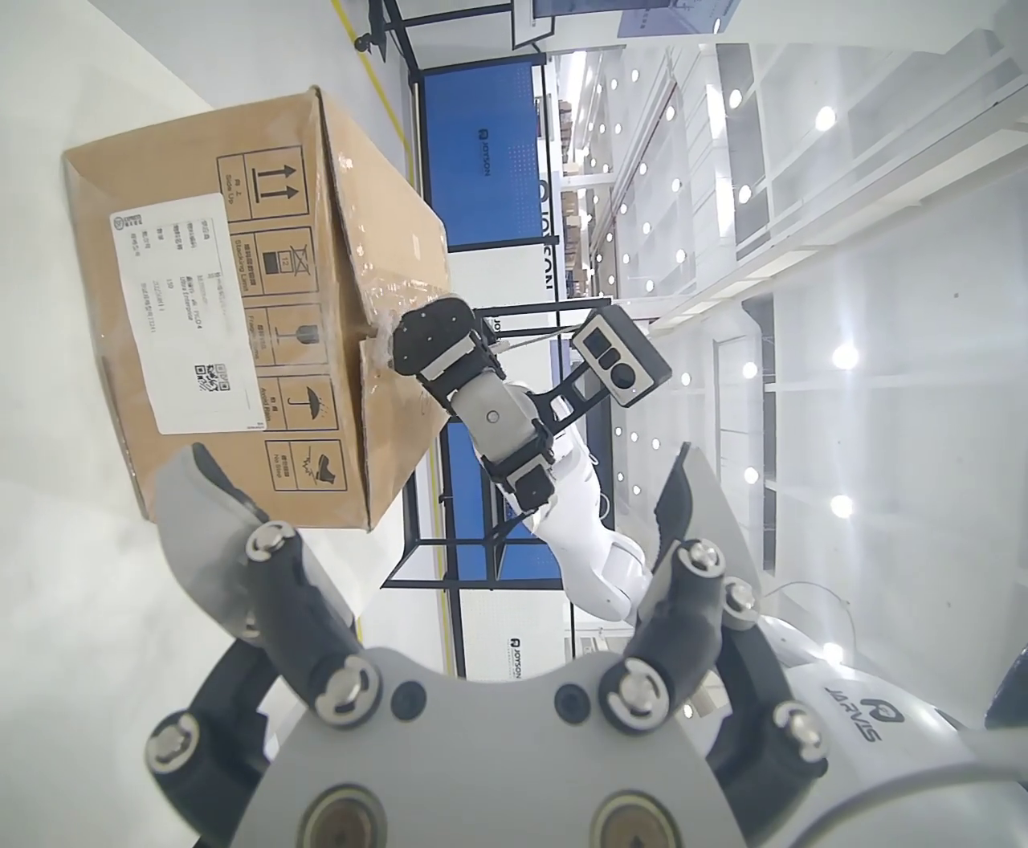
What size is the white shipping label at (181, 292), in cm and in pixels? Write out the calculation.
Physical size ≈ 12.7 cm
Edges: (165, 203), (208, 432)
Size in the image = √((208 − 165)² + (432 − 203)²) = 233 px
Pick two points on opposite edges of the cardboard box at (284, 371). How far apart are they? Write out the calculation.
Physical size ≈ 22.9 cm
Edges: (236, 107), (312, 526)
Size in the image = √((312 − 236)² + (526 − 107)²) = 426 px
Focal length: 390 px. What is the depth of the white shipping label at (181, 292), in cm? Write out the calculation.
Depth = focal length × physical size ÷ size in the image = 390 × 12.7 ÷ 233 = 21.3 cm
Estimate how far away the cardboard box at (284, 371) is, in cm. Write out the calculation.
Depth = focal length × physical size ÷ size in the image = 390 × 22.9 ÷ 426 = 21.0 cm
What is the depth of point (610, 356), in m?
0.266
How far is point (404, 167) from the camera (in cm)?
275.3
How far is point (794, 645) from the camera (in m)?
0.496
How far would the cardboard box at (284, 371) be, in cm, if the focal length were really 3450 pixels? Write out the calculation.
Depth = focal length × physical size ÷ size in the image = 3450 × 22.9 ÷ 426 = 185.5 cm
